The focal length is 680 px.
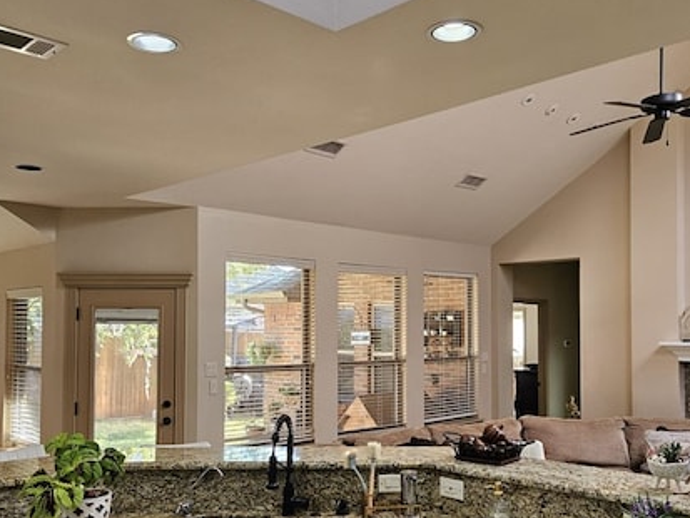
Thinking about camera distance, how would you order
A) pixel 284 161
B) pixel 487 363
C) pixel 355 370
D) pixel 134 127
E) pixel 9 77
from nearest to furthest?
pixel 9 77
pixel 134 127
pixel 284 161
pixel 355 370
pixel 487 363

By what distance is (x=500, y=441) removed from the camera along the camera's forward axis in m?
2.72

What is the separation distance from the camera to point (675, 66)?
22.7 ft

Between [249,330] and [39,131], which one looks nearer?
[39,131]

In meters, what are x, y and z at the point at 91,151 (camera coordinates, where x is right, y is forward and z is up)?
(-1.41, 3.88, 0.59)

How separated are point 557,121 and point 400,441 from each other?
347 centimetres

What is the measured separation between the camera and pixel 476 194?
7.32 metres

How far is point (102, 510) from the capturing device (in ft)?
7.83

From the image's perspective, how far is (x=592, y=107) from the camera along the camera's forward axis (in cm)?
676

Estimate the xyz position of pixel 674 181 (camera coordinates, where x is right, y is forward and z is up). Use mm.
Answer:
(3463, 7240, 808)

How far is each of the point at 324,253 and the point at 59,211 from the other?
2340 millimetres

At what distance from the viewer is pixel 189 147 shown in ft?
12.4

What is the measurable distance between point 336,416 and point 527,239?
3437 mm

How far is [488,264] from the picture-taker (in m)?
8.55

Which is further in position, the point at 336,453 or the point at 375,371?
the point at 375,371

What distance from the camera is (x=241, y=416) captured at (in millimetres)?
5816

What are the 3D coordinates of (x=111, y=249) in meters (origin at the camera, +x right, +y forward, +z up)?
(-1.92, 5.67, 0.07)

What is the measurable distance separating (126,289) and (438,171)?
303 cm

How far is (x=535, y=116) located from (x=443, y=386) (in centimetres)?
317

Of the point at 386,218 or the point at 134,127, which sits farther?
the point at 386,218

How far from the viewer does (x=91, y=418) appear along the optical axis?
5581 mm

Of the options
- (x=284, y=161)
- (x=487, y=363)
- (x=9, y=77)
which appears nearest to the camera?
(x=9, y=77)

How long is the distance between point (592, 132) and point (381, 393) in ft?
11.5
